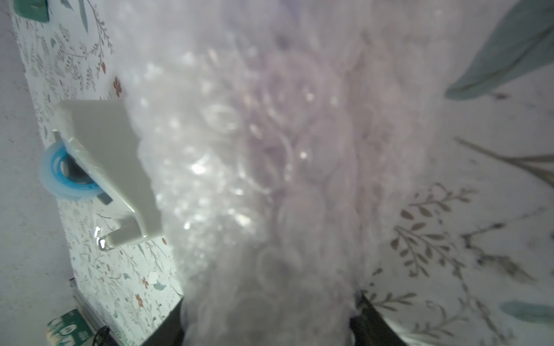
Q: How much deeper does pixel x=54, y=73 sit in the image than pixel x=361, y=317?
A: About 0.222 m.
Q: Which is at less depth: pixel x=479, y=95 or pixel x=419, y=321?
A: Pixel x=479, y=95.
Q: Depth to pixel x=80, y=325, please.
A: About 0.429 m.
Q: Which of these two is further from the camera: pixel x=504, y=101, pixel x=112, y=173?
A: Pixel x=112, y=173.
Q: Pixel x=80, y=325 is how far from pixel x=479, y=95?
A: About 0.707 m.
